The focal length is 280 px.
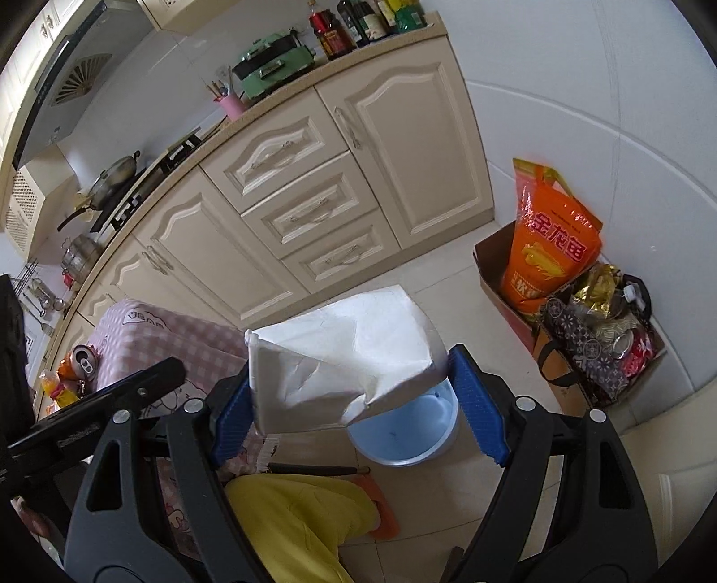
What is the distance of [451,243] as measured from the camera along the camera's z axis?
1.075 metres

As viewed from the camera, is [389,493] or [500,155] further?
[500,155]

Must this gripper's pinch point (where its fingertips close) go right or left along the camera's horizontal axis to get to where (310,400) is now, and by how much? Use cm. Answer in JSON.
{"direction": "left", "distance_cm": 1.9}

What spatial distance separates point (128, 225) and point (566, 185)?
1.325 m

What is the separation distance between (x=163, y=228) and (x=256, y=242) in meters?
0.356

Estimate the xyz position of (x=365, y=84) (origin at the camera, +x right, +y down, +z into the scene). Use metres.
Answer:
(0.015, -0.519, 0.622)

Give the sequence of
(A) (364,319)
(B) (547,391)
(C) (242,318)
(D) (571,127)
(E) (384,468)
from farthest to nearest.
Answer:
(C) (242,318) → (E) (384,468) → (B) (547,391) → (D) (571,127) → (A) (364,319)

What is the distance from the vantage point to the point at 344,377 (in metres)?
0.096

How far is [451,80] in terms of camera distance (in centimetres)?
63.3

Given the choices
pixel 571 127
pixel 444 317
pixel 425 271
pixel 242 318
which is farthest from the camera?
pixel 242 318

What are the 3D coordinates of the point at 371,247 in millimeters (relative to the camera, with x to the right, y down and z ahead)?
(40, -105, 1016)

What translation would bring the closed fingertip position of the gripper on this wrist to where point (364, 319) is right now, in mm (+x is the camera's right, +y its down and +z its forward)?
(1, -17, -7)

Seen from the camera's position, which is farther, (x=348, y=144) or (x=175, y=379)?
(x=348, y=144)

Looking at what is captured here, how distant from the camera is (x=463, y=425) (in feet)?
2.100

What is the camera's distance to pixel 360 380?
96 mm

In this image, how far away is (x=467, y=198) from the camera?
94.0 cm

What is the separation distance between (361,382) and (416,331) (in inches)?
1.27

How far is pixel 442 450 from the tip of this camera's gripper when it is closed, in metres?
0.474

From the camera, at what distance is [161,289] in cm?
94.5

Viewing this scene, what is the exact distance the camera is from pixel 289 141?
700mm

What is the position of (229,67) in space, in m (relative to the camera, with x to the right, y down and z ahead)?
(-0.584, -0.931, 0.870)

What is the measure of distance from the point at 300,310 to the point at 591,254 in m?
1.078

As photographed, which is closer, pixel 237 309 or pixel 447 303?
pixel 447 303

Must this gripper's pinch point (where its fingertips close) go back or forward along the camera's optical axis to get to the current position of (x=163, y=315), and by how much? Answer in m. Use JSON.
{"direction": "forward", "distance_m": 0.231}

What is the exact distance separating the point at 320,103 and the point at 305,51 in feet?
0.807

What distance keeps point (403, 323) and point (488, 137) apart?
0.847 meters

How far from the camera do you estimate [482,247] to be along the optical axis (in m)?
0.767
